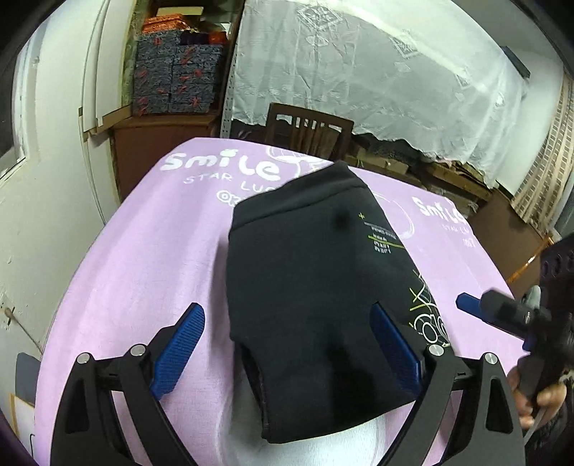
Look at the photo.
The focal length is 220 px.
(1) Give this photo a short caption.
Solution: Black cloth on a covered table
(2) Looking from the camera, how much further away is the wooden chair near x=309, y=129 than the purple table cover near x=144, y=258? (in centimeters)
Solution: 58.8 cm
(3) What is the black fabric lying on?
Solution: It is lying on a table with a pale purple cover.
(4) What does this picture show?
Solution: A robot gripper with dark, rounded fingers reaches toward a black piece of fabric spread on a table with a pale purple cover, with a wooden chair behind it.
